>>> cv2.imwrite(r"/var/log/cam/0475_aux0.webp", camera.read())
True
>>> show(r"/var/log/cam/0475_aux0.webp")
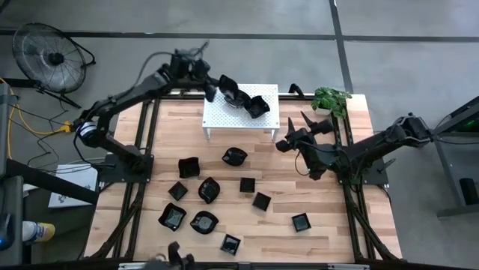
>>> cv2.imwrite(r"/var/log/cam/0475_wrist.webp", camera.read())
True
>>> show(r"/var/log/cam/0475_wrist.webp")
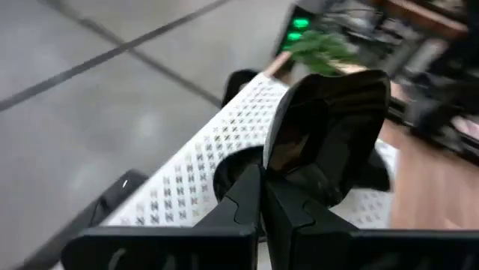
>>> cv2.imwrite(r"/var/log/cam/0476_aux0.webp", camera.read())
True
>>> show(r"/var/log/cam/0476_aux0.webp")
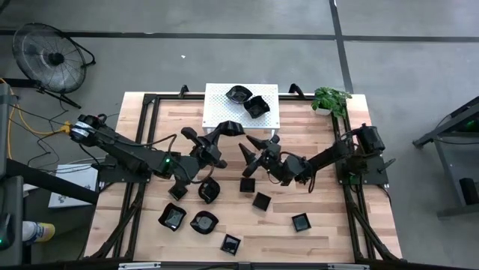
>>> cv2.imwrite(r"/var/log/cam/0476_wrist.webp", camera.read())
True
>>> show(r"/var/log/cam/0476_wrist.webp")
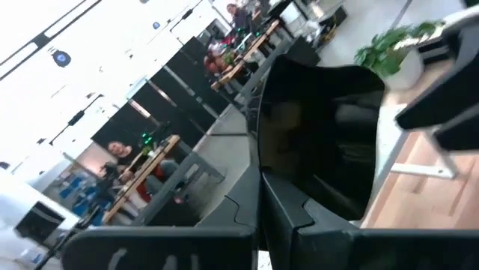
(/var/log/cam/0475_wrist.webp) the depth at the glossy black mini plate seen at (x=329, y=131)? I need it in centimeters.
13.6 centimeters
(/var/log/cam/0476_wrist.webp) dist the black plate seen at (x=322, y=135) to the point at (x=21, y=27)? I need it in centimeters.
332.7 centimeters
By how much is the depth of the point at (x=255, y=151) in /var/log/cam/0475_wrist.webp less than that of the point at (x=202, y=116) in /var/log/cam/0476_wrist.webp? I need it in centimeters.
413.9 centimeters
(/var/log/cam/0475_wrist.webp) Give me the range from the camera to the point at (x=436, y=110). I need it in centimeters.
55.4 centimeters
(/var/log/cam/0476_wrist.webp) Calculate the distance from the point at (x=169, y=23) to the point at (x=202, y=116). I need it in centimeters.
159.4 centimeters
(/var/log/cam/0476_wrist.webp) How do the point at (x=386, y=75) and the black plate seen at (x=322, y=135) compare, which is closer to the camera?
the black plate seen at (x=322, y=135)
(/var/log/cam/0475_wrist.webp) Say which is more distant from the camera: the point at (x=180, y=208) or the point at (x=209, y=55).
the point at (x=209, y=55)
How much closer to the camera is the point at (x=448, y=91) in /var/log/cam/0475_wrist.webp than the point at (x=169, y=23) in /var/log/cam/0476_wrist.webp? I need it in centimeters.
329.2 centimeters
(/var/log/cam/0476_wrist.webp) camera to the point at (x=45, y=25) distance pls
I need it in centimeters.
241.8 centimeters
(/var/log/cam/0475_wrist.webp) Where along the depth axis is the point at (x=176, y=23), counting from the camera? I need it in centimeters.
232.2 centimeters
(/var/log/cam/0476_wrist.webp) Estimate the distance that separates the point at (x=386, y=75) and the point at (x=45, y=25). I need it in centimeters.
313.6 centimeters
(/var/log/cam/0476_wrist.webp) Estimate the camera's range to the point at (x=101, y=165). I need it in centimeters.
333.8 centimeters
